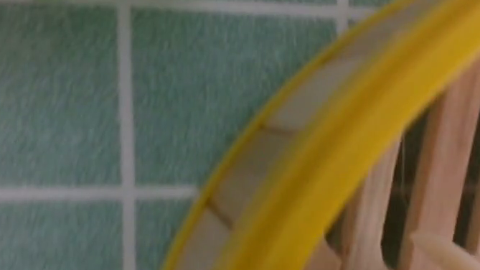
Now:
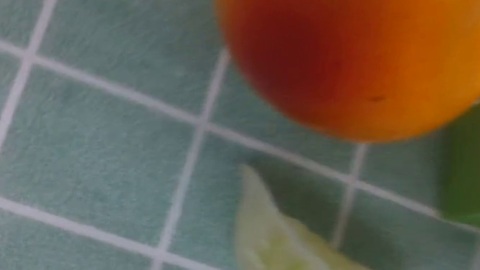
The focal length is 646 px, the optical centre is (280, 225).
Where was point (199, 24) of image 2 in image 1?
out of view
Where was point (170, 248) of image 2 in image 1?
out of view
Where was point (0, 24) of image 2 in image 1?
out of view
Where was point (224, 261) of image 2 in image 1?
out of view
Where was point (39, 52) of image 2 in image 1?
out of view
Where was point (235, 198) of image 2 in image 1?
out of view
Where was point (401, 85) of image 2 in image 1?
out of view
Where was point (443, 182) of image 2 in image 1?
out of view
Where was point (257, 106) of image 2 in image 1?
out of view
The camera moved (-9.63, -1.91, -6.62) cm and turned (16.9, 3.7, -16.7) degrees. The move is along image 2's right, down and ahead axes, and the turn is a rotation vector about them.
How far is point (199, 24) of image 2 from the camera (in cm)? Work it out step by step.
In image 1: out of view, so can't triangulate
Depth: about 19.6 cm
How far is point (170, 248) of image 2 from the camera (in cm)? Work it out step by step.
In image 1: out of view, so can't triangulate
Depth: about 18.5 cm
